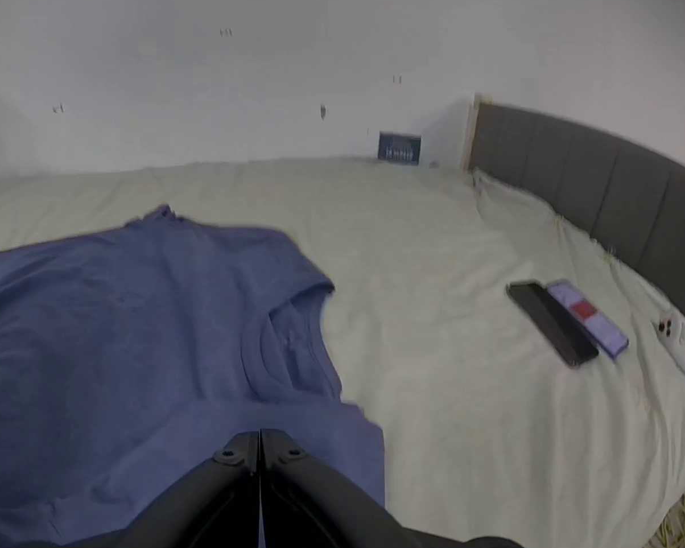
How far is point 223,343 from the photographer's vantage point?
27.7cm

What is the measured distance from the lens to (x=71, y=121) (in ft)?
2.616

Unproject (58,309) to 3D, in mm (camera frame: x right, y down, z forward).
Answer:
(-320, 38, 268)

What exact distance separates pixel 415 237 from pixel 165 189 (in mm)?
566

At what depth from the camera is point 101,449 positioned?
0.555 ft

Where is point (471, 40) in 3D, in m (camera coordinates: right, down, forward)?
(0.575, -0.926, 1.049)

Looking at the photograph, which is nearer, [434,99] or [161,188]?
[161,188]

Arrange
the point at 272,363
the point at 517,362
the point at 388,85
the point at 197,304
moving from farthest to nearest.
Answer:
the point at 388,85 > the point at 517,362 > the point at 197,304 > the point at 272,363

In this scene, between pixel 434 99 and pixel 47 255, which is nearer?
pixel 47 255

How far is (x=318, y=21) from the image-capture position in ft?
2.967

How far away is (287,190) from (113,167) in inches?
30.03

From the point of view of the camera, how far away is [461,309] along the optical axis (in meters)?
0.400

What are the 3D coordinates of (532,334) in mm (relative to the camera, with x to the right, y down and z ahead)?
(255, 74, 385)

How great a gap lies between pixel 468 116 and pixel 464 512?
136.9 centimetres

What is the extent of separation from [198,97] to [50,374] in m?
1.029

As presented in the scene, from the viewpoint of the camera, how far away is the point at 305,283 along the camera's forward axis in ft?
1.217

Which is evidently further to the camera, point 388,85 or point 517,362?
point 388,85

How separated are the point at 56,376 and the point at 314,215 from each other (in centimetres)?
47.6

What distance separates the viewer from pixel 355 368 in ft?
0.958

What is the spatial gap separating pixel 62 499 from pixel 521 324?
1.697 feet

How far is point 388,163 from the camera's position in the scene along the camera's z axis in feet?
3.616

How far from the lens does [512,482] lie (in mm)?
211

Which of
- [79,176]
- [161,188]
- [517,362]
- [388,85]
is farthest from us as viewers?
[388,85]
